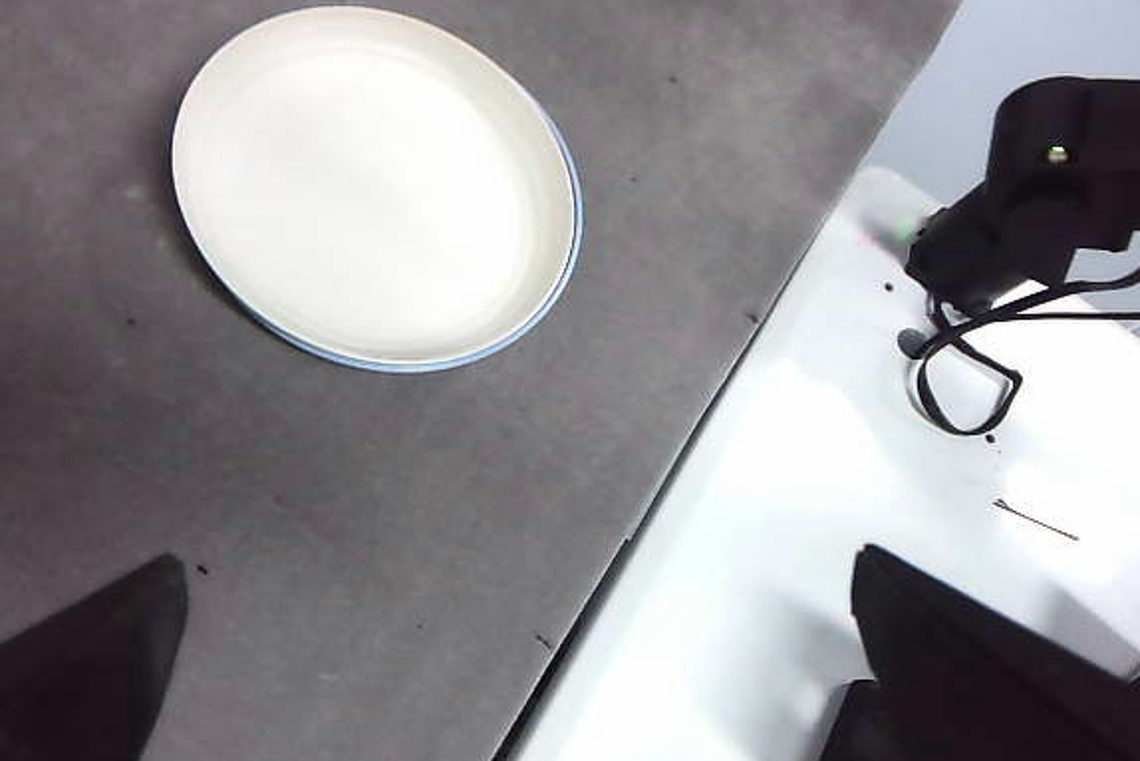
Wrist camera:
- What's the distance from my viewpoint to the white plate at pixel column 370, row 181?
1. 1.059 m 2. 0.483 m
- 2
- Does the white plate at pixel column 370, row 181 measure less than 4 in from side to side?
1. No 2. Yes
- 1
